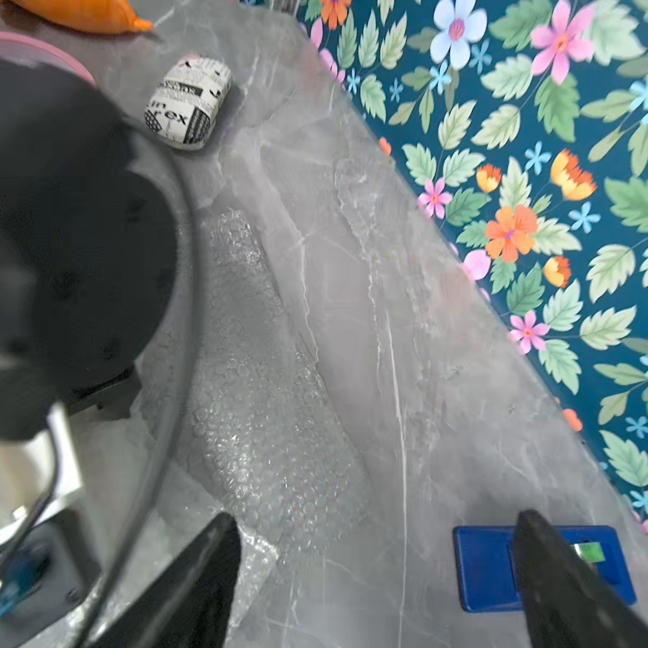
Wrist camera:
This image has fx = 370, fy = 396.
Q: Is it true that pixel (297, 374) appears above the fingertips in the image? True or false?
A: True
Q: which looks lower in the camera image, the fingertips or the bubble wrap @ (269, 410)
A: The fingertips
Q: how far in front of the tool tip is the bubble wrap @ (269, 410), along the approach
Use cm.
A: 20.1cm
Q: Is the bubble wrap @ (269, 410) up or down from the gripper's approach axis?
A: Down
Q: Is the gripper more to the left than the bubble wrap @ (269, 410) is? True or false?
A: False
